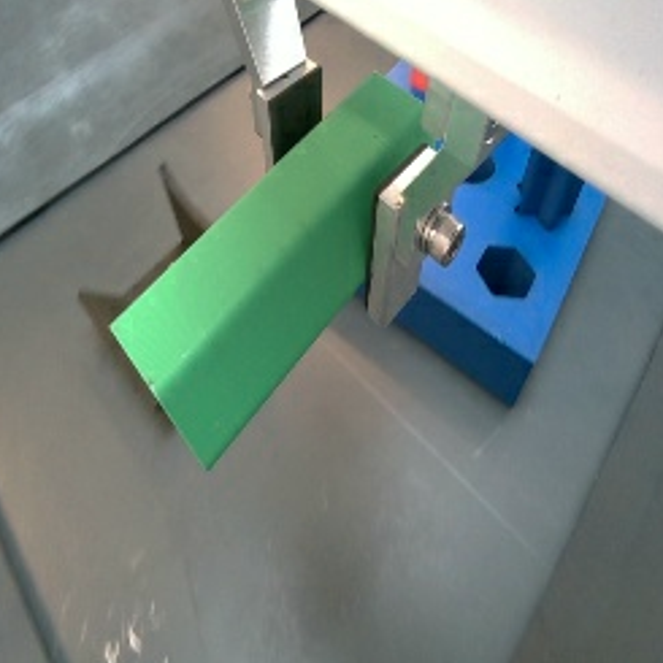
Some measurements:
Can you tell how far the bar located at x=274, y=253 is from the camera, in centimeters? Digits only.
10.5
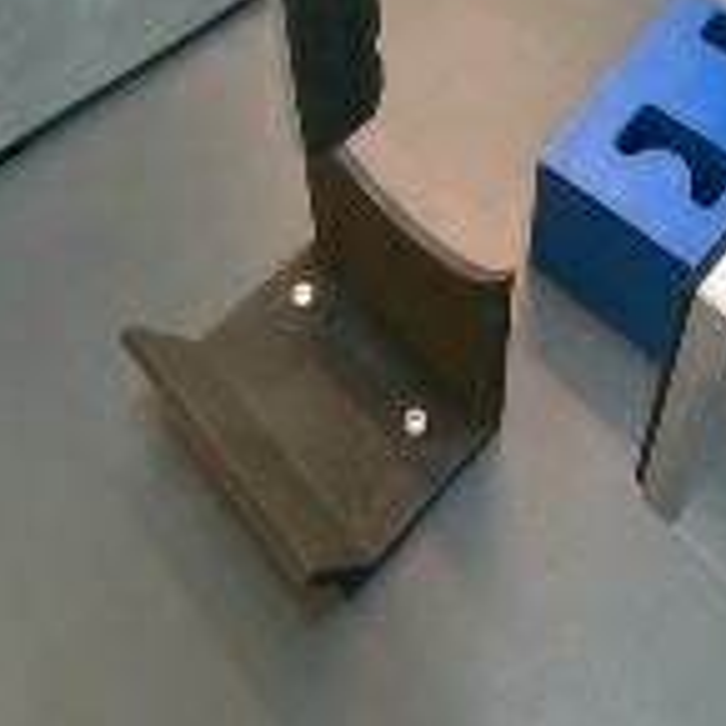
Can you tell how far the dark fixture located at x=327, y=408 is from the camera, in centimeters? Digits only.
34.4
